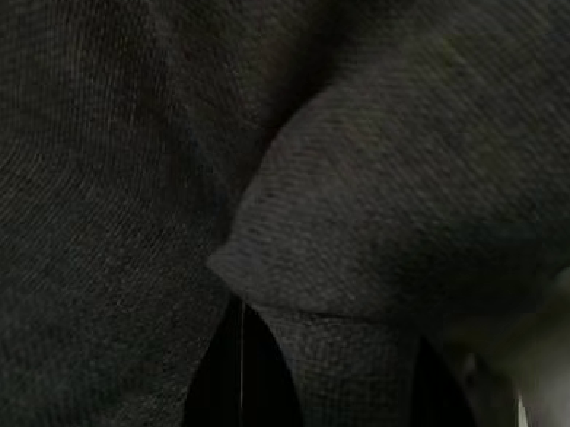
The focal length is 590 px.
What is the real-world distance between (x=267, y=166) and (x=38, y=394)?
50 millimetres

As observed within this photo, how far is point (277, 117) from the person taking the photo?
8.1 cm

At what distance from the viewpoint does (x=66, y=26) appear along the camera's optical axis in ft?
0.243

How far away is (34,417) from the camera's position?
0.089m

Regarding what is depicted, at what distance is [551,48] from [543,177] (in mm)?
13

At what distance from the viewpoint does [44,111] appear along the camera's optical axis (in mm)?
80

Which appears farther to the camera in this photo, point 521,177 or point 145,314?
point 145,314

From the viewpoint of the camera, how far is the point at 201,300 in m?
0.096

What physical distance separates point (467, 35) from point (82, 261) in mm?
62

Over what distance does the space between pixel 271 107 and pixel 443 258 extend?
31 millimetres

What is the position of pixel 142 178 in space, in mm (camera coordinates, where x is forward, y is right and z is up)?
(89, -22, 5)

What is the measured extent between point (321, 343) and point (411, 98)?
0.030m

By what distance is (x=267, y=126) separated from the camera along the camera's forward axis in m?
0.082

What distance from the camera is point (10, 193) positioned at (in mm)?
84

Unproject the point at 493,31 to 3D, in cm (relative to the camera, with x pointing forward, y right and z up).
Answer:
(6.2, 2.2, 1.9)

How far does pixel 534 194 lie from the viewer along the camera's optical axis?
0.203 ft

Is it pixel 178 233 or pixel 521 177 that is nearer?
pixel 521 177

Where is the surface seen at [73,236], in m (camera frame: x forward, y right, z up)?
(0.088, -0.032, -0.003)

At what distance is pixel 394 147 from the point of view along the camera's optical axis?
6.4 cm
